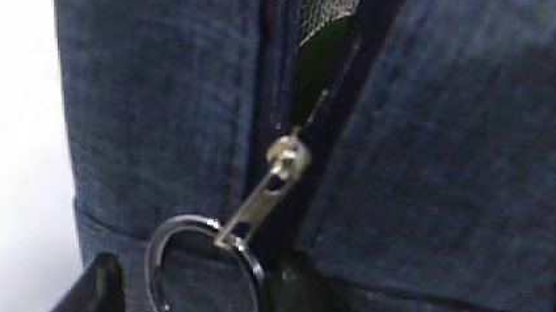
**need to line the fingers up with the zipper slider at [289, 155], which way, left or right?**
Right.

